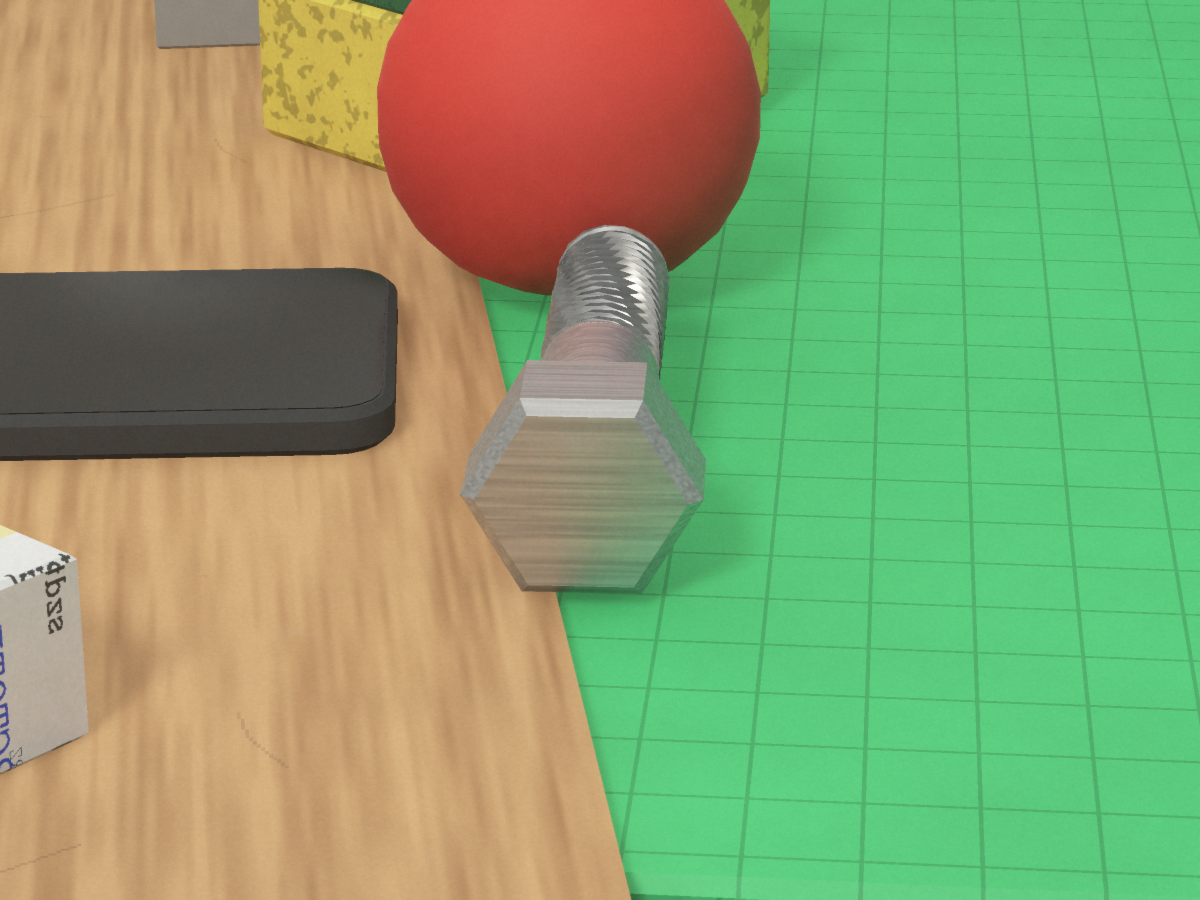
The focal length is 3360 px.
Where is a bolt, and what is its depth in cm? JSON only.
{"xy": [590, 433], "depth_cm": 48.8}
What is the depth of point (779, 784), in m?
0.45
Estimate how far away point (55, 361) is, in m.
0.56
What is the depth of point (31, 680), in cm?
44.7
